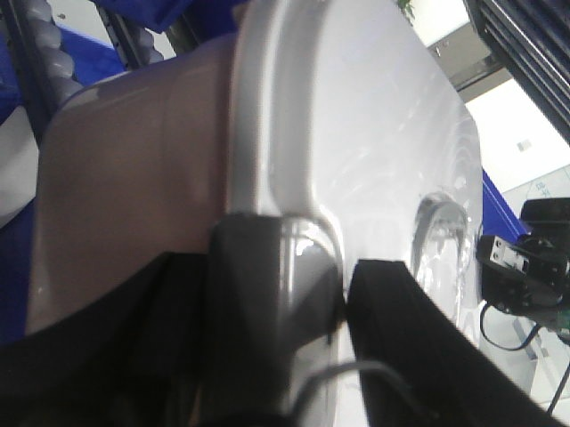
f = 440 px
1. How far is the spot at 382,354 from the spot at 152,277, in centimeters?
5.0 cm
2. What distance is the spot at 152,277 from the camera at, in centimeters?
9.5 cm
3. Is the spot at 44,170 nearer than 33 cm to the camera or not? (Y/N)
Y
